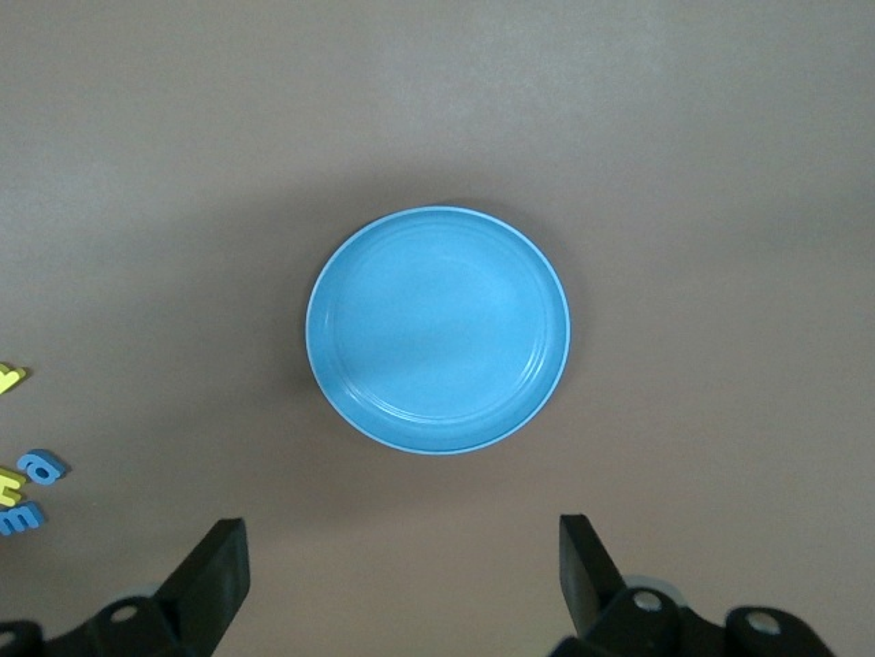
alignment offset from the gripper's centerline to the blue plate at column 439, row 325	right: 1.3 cm, up: 3.5 cm
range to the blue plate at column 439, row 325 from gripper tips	25.7 cm
